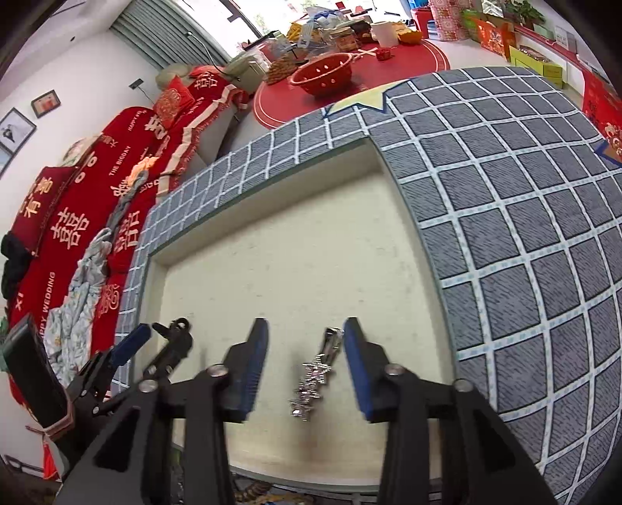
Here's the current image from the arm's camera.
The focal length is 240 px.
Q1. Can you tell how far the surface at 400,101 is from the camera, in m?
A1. 0.199 m

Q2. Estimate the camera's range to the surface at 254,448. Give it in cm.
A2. 13.2 cm

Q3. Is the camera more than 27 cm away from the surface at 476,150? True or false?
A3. false

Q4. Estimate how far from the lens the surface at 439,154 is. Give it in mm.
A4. 154 mm

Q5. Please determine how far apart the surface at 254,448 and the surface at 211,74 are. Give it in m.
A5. 2.280 m

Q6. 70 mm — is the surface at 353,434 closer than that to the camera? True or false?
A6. false

